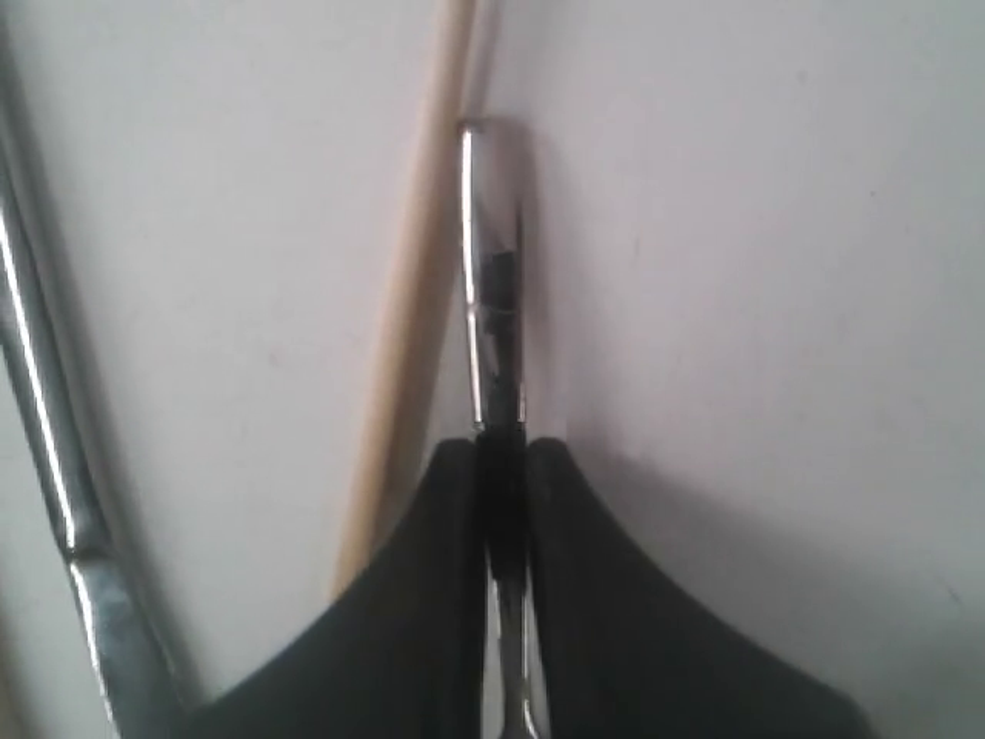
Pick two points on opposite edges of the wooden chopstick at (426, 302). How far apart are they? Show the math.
Physical span ≈ 1.1 cm
Edge pixels: (389, 296), (449, 307)
Span in the image = √((449 − 389)² + (307 − 296)²) = 61 px
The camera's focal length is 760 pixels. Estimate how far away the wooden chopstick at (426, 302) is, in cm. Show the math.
Depth = focal length × physical span ÷ span in the image = 760 × 1.1 ÷ 61 = 13.7 cm
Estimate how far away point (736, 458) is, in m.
0.131
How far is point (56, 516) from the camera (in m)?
0.138
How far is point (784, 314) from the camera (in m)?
0.128
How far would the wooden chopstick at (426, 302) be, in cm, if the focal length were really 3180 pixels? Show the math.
Depth = focal length × physical span ÷ span in the image = 3180 × 1.1 ÷ 61 = 57.3 cm
